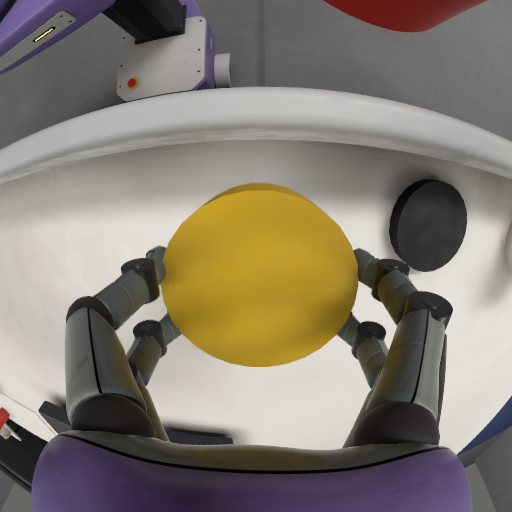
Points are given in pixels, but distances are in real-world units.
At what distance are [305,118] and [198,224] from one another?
95mm

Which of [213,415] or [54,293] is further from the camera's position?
[213,415]

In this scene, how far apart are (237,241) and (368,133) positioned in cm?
11.7

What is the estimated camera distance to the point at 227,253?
0.110 m

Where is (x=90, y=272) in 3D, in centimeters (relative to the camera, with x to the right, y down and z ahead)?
(-24.7, 2.5, 31.7)

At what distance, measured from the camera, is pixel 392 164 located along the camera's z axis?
252 millimetres

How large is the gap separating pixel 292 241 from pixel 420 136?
129 millimetres

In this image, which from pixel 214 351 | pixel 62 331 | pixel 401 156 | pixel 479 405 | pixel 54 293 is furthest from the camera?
pixel 479 405

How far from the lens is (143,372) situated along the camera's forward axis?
0.313 ft

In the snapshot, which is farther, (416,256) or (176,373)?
(176,373)

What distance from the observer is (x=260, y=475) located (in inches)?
0.94

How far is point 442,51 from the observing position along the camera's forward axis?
2.296ft

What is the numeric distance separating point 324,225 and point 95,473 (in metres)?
0.110

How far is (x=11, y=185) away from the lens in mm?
265

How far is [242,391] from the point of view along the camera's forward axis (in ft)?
1.299

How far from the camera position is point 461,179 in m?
0.250

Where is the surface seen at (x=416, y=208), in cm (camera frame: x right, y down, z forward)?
(18.6, -5.5, 24.5)

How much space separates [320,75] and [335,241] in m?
1.064

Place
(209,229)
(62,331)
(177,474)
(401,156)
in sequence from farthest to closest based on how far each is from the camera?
(62,331), (401,156), (209,229), (177,474)

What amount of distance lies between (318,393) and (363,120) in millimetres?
428

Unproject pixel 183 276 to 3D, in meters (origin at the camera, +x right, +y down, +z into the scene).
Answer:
(-0.035, 0.010, 0.116)

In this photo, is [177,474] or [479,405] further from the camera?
[479,405]

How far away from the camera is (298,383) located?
38.5cm
